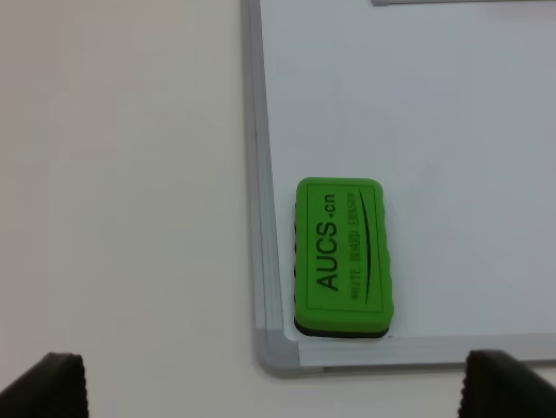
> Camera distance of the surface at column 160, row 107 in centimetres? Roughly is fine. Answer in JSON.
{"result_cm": 52}
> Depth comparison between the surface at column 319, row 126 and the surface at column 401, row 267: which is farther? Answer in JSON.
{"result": "surface at column 319, row 126"}
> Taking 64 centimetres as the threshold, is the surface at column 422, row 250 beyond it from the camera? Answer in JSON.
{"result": false}
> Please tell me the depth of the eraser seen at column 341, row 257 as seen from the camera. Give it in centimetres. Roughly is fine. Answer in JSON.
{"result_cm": 41}
